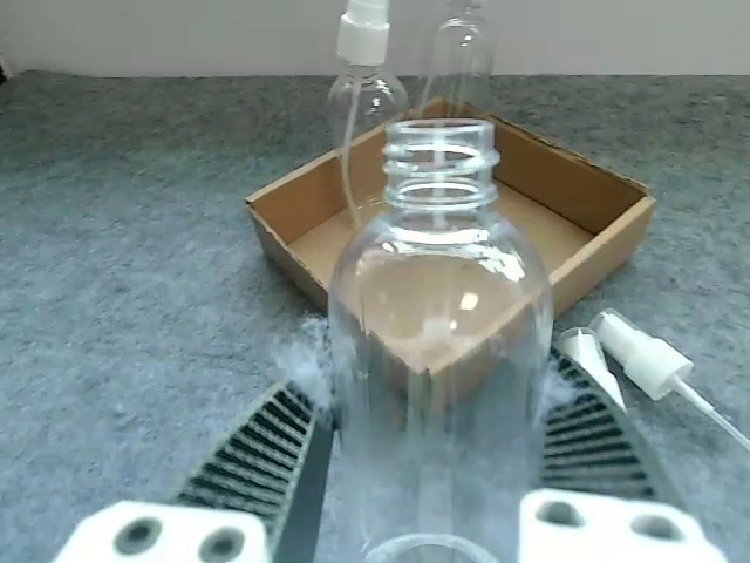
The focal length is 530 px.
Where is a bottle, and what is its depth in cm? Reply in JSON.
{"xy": [368, 96], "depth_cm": 25.6}
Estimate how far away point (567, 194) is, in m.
0.301
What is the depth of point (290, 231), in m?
0.313
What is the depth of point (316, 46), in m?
0.445
